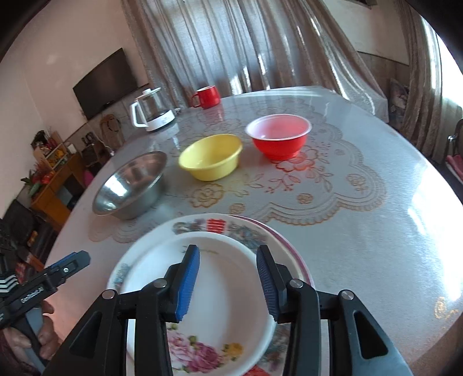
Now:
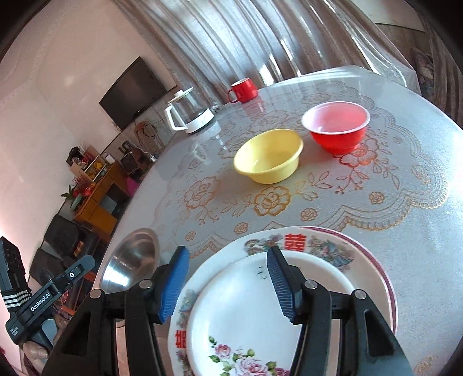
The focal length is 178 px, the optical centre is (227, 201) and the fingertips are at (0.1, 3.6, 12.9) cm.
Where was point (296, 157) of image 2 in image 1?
[233, 159]
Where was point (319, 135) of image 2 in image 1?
[258, 141]
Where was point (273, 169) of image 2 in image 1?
[209, 167]
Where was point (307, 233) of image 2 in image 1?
[227, 219]
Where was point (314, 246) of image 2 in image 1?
[232, 230]
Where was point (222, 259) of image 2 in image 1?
[153, 238]
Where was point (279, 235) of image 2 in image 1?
[202, 219]
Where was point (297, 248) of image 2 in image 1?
[217, 231]
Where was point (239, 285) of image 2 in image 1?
[166, 260]
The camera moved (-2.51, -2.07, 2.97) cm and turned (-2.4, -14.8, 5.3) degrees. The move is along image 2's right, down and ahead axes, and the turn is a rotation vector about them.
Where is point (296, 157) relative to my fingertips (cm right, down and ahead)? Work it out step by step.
In image 1: (233, 159)
Lens distortion: too large to triangulate
Depth ≈ 22.6 cm
Right of the camera ≈ 9.5 cm
Down from the camera ≈ -6.0 cm
From the fingertips = (right, down, depth) − fingertips = (9.5, -6.0, 22.6) − (0.1, 3.6, 12.9) = (9.4, -9.6, 9.7) cm
Would closing now pinch that exact spot? no
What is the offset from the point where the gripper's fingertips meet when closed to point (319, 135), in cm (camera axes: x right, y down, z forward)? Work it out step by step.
In image 1: (258, 141)
Lens distortion: too large to triangulate
Depth ≈ 21.6 cm
Right of the camera ≈ 13.0 cm
Down from the camera ≈ -9.4 cm
From the fingertips = (right, down, depth) − fingertips = (13.0, -9.4, 21.6) − (0.1, 3.6, 12.9) = (12.9, -13.0, 8.7) cm
Would closing now pinch that exact spot? no
